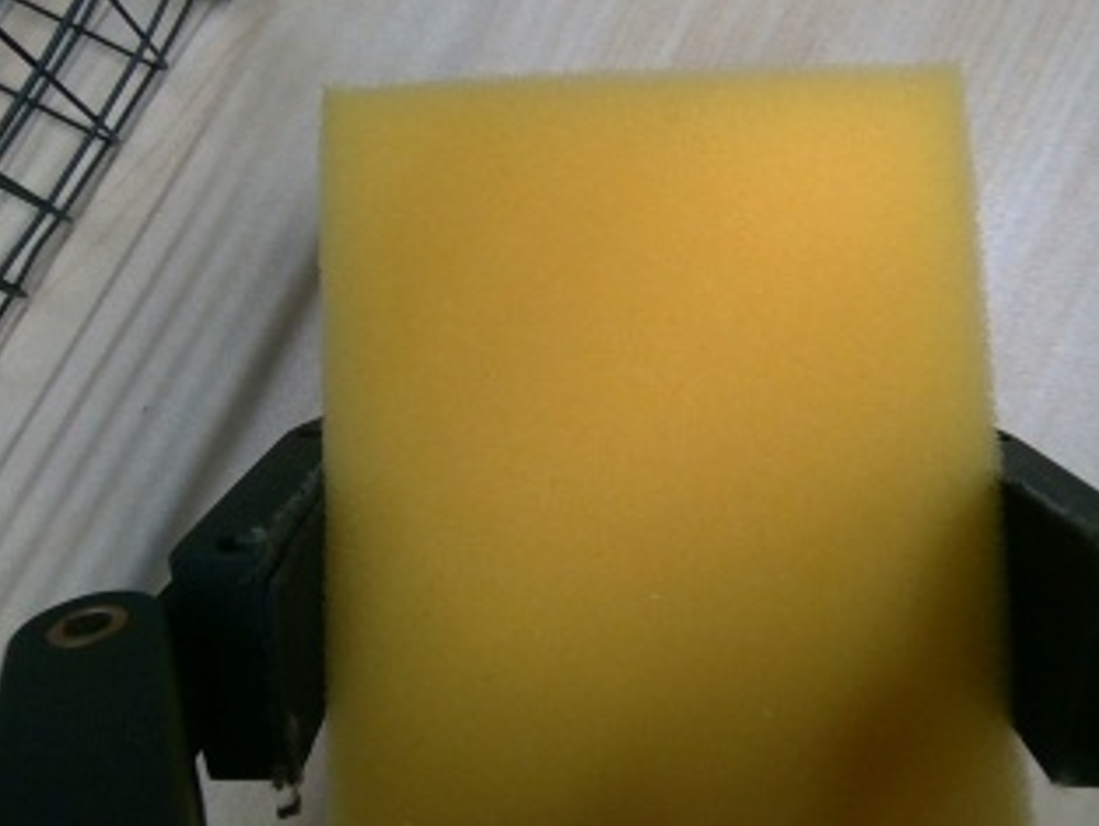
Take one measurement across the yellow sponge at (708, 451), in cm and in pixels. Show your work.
Actual size: about 6.9 cm
Endpoints: (326, 457), (995, 447)
Size in pixels = sqrt((995 - 326)^2 + (457 - 447)^2) = 669 px
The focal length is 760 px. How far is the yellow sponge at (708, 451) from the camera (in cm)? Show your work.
Distance = focal length * actual size / size in pixels = 760 * 6.9 / 669 = 7.8 cm
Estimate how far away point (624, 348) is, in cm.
7.5
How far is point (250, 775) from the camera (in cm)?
6.9
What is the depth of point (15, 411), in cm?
10.9
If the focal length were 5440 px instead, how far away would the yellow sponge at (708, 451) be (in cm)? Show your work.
Distance = focal length * actual size / size in pixels = 5440 * 6.9 / 669 = 56.1 cm
